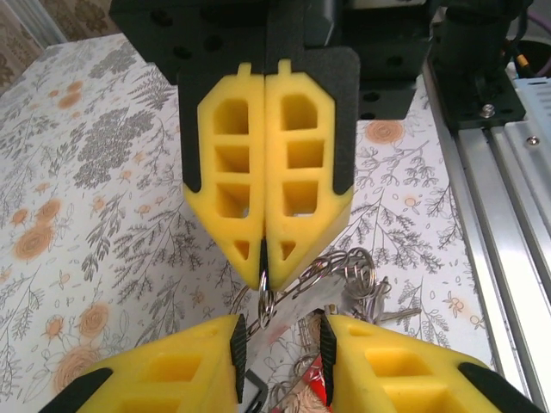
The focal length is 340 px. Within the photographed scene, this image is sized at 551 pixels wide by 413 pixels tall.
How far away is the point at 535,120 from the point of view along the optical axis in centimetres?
32.3

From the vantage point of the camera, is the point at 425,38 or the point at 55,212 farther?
the point at 55,212

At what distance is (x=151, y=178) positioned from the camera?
1.274ft

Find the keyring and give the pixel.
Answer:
(323, 268)

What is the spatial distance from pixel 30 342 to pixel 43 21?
2.350 ft

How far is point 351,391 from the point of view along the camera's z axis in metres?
0.064

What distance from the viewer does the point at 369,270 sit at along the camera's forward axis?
0.819ft

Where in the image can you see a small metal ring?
[265,299]

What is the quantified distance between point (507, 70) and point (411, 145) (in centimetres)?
16.4

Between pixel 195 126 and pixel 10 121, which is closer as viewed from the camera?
pixel 195 126

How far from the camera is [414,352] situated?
2.75 inches

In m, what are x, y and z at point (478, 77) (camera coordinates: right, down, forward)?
(0.209, -0.136, 0.348)

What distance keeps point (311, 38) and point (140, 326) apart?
0.271 m

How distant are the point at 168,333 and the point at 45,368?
0.356 ft

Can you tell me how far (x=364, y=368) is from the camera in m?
0.063

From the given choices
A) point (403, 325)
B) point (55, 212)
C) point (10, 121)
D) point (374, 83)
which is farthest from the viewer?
point (10, 121)

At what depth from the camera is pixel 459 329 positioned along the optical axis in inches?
9.10

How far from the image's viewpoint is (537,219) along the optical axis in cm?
26.6

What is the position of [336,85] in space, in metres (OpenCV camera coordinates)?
(0.016, -0.033, 0.090)

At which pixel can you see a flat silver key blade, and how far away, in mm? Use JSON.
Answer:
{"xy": [303, 323], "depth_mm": 255}
